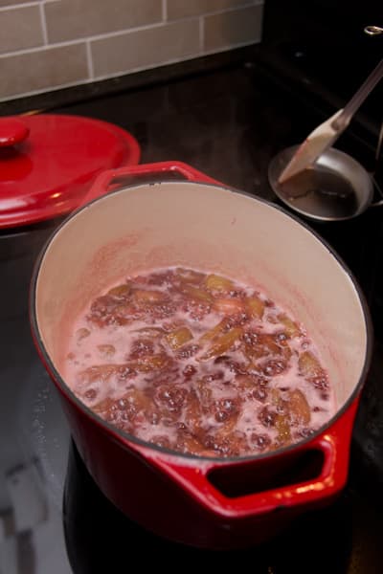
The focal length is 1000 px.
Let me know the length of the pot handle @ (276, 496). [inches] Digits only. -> 4.1
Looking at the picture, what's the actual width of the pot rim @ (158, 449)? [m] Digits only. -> 0.220
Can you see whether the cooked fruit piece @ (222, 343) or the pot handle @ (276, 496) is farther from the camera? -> cooked fruit piece
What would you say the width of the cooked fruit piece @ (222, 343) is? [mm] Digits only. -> 15
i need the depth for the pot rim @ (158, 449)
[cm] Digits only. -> 64.0
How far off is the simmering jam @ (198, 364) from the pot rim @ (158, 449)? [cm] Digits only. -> 21.7
